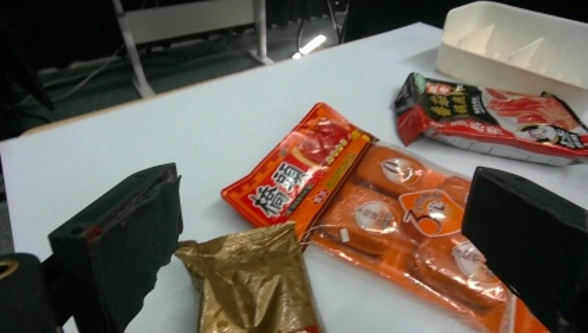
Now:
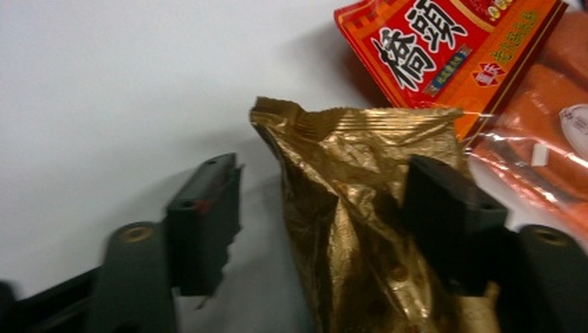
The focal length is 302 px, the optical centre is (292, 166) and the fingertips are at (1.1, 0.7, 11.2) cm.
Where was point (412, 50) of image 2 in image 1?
[276, 194]
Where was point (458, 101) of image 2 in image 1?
[300, 216]
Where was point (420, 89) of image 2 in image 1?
[281, 214]
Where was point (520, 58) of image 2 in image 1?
[338, 183]
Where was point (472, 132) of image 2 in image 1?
[306, 231]
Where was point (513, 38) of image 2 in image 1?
[339, 171]
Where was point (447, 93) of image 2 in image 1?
[295, 213]
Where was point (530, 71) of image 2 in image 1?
[343, 189]
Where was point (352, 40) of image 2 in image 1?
[232, 202]
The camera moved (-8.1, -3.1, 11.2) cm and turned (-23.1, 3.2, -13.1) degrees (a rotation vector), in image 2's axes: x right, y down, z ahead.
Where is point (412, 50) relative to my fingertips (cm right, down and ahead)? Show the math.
Same point in image 1: (276, 194)
Lens distortion: small
With the camera's turn undone = (276, 194) rotated by (23.1, -3.2, 13.1) degrees = (266, 63)
Shift in x = 266 - 412 = -146 px
Pixels from centre = 266 - 292 = -26 px
Depth = (focal length × move right - pixels from centre × move ahead) / shift = (302 × (-8.1) - (-26) × 11.2) / (-146) = (-2446.2 - (-291.2)) / (-146) = -2155 / (-146) = 14.8 cm
Right of the camera = (x - centre x) × depth / focal length = (412 - 292) × 14.8 / 302 = 5.9 cm
Down from the camera = (y - centre y) × depth / focal length = (50 - 166) × 14.8 / 302 = -5.7 cm
From the fingertips = (right, down, depth) - fingertips = (5.9, -5.7, 14.8) - (1.1, 0.7, 11.2) = (4.8, -6.4, 3.6) cm
Between the fingers? no
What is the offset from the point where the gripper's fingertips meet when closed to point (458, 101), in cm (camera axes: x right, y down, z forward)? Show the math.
Same point in image 1: (300, 216)
Lens distortion: small
With the camera's turn undone = (300, 216) rotated by (23.1, -3.2, 13.1) degrees = (286, 92)
Shift in x = 286 - 458 = -172 px
Pixels from centre = 286 - 292 = -6 px
Depth = (focal length × move right - pixels from centre × move ahead) / shift = (302 × (-8.1) - (-6) × 11.2) / (-172) = (-2446.2 - (-67.2)) / (-172) = -2379 / (-172) = 13.8 cm
Right of the camera = (x - centre x) × depth / focal length = (458 - 292) × 13.8 / 302 = 7.6 cm
Down from the camera = (y - centre y) × depth / focal length = (101 - 166) × 13.8 / 302 = -3.0 cm
From the fingertips = (right, down, depth) - fingertips = (7.6, -3.0, 13.8) - (1.1, 0.7, 11.2) = (6.5, -3.7, 2.6) cm
Between the fingers? no
